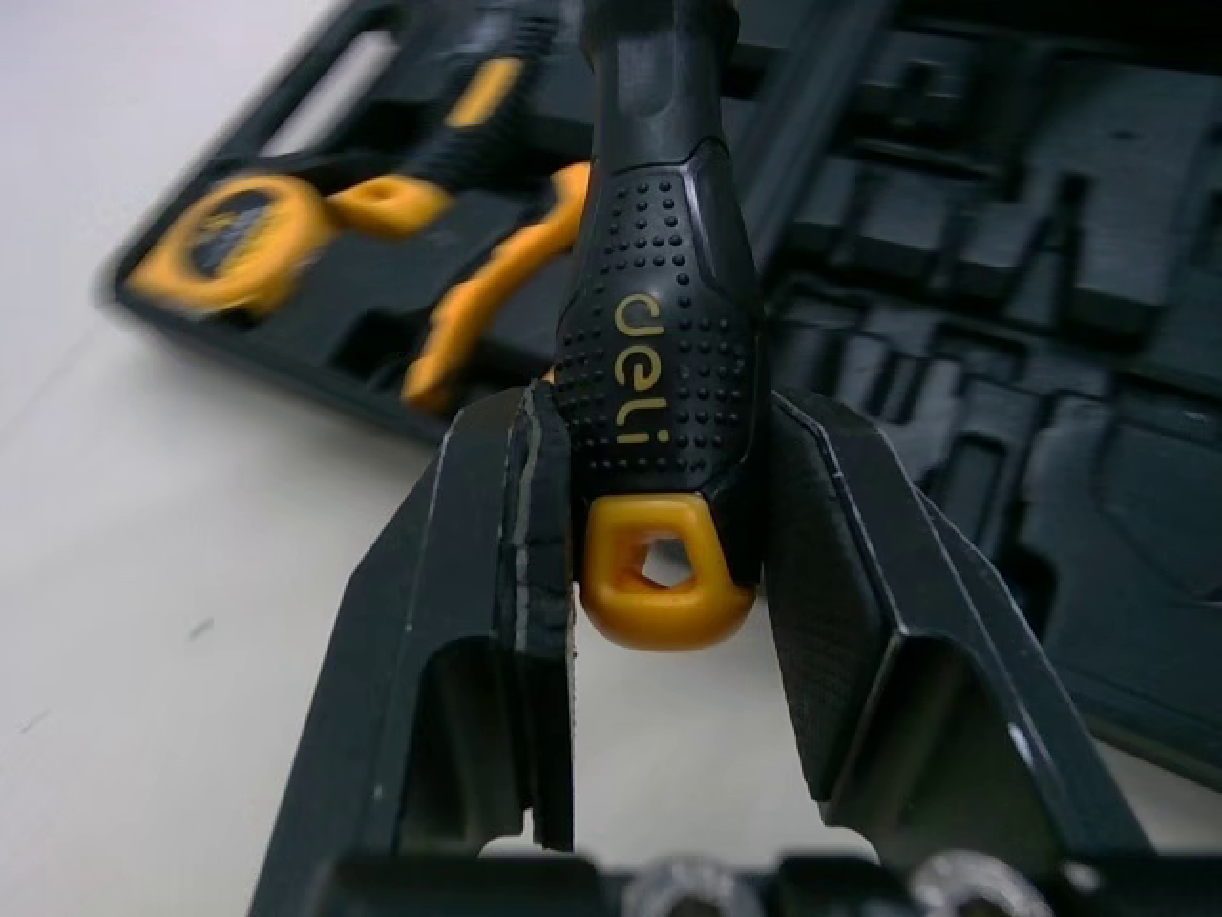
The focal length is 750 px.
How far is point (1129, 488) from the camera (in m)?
0.17
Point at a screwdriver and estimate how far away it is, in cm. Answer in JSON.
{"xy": [659, 342], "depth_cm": 8.3}
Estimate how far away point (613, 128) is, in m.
0.09
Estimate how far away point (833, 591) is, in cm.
6.5
